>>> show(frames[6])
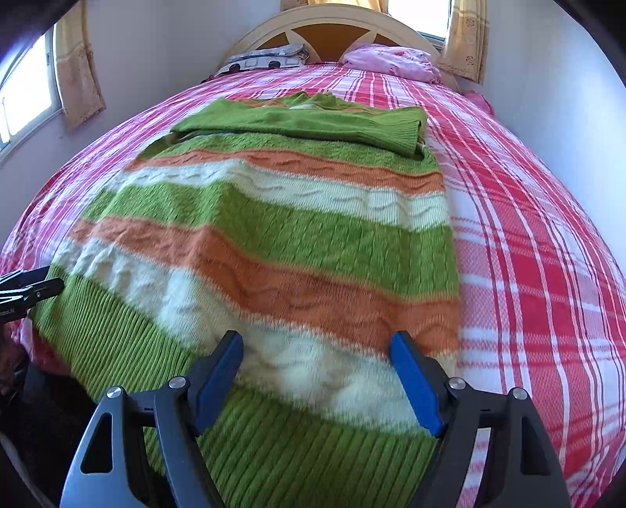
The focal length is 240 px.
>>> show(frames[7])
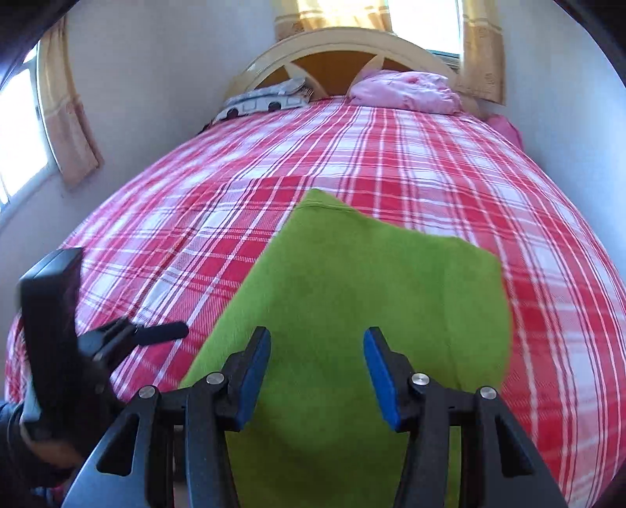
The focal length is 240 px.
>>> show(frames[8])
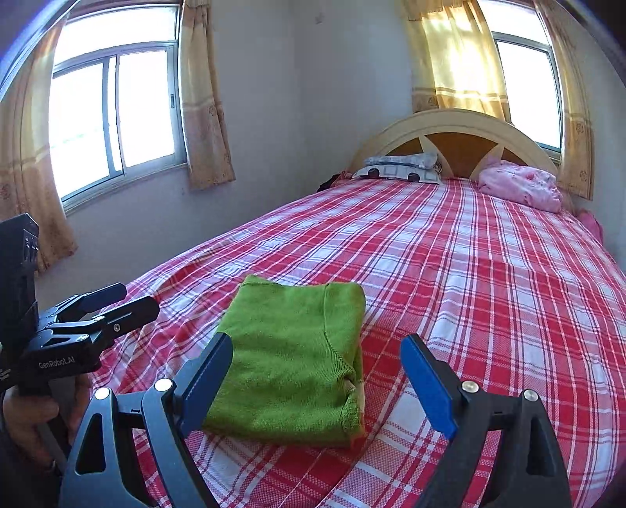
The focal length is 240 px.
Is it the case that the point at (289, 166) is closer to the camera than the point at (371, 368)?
No
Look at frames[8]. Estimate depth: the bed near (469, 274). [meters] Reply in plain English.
Its depth is about 0.433 m.
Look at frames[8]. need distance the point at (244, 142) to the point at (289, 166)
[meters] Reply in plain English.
Roughly 0.528 m.
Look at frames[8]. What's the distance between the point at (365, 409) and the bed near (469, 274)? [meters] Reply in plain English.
About 0.366 m.
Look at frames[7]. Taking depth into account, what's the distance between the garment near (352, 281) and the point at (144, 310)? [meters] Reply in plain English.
I'd say 0.242 m.
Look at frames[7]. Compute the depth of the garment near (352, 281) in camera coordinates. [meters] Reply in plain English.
Around 0.191 m.
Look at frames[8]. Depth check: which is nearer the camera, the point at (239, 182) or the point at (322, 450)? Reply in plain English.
Pretty sure it's the point at (322, 450).
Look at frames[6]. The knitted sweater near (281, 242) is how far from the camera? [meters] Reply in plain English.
Its depth is about 0.148 m.
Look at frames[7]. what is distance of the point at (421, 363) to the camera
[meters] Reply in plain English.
That's 0.139 m.
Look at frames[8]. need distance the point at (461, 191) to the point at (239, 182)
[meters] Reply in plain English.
Roughly 1.479 m in a straight line.
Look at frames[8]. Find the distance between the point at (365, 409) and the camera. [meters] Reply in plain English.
That's 0.234 m.
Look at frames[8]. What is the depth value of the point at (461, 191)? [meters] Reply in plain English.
1.081 m, roughly.
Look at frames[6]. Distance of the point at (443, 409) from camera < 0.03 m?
No
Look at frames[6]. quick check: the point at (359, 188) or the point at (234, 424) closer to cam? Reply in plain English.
The point at (234, 424) is nearer the lens.
